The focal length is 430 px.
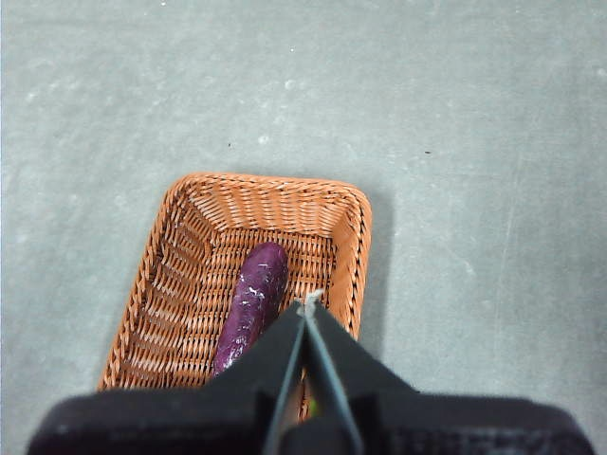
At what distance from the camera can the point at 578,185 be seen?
426mm

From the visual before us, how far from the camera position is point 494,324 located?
0.38 meters

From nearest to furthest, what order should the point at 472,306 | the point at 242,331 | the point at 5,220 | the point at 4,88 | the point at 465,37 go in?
the point at 242,331 < the point at 472,306 < the point at 5,220 < the point at 465,37 < the point at 4,88

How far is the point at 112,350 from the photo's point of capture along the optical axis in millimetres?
341

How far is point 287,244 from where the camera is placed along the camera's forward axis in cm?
42.1

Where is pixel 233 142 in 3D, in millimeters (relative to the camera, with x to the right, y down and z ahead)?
(-89, -97, 494)

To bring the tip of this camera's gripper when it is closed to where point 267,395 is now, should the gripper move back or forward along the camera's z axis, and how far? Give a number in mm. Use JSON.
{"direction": "back", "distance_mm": 63}

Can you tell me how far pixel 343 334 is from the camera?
0.339 feet

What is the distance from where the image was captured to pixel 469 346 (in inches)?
14.73

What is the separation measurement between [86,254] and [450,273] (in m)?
0.37

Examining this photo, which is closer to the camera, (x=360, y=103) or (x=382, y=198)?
(x=382, y=198)

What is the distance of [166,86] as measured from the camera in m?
0.54

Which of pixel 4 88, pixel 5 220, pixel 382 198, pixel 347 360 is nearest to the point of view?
pixel 347 360

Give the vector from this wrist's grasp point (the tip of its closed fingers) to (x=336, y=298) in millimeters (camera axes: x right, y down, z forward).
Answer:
(22, 37, 237)

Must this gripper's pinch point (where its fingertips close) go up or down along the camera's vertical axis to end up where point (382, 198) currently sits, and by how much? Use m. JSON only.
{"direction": "up", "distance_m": 0.055}

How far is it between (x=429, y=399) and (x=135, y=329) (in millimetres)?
340

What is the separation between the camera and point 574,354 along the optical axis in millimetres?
363

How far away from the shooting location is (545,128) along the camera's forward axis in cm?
45.7

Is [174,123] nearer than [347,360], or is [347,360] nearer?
[347,360]

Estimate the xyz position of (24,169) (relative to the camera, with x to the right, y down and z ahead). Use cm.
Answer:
(-33.7, -6.7, 50.5)

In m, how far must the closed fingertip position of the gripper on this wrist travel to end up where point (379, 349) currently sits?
0.27

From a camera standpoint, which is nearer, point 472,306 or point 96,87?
point 472,306

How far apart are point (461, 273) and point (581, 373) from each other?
0.12 meters

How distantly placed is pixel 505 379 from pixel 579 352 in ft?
0.22

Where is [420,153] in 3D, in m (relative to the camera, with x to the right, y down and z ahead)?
(0.118, -0.079, 0.461)

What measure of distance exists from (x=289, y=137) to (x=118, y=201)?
20.3 centimetres

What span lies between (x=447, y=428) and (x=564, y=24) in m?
0.61
